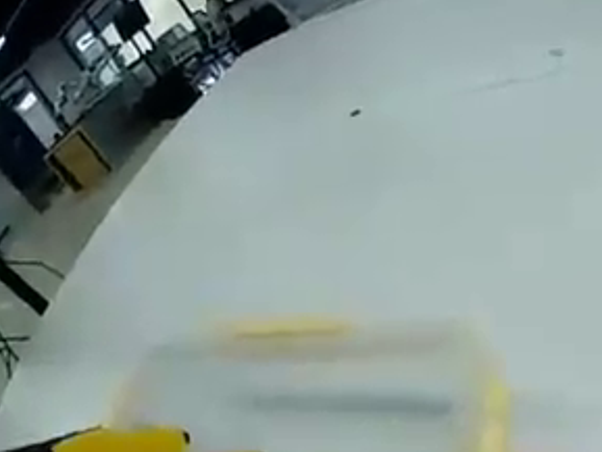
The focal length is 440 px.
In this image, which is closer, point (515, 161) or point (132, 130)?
point (515, 161)

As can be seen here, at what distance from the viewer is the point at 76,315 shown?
0.502 metres

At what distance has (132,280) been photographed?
465 millimetres

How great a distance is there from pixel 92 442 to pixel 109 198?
4.145m

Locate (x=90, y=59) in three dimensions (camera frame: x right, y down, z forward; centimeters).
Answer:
(-301.5, -232.1, 532.4)

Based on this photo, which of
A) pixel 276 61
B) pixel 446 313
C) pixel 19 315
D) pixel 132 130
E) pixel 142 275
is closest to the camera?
pixel 446 313

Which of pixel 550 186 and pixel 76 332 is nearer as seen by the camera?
pixel 550 186

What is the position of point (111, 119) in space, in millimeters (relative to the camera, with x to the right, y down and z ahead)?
(-2212, -1223, 4620)

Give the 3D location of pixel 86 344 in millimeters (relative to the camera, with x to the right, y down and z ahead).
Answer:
(-240, 124, 429)

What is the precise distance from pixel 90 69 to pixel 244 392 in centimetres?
563.6

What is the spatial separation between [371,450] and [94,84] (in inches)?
222.80

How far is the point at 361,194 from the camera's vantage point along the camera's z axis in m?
0.334

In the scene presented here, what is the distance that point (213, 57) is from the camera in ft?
16.096

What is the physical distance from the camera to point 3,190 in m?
5.077

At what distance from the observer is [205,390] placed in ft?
0.897

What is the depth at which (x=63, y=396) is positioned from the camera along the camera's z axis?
1.261 ft

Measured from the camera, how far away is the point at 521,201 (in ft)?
0.786

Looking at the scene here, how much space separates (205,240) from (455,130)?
0.836 feet

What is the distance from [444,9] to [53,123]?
6184 millimetres

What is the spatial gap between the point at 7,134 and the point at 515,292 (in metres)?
6.574

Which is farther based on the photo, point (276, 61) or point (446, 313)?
point (276, 61)

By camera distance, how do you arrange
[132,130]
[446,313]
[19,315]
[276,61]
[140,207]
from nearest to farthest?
1. [446,313]
2. [140,207]
3. [276,61]
4. [19,315]
5. [132,130]

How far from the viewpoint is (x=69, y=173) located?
4.784 m
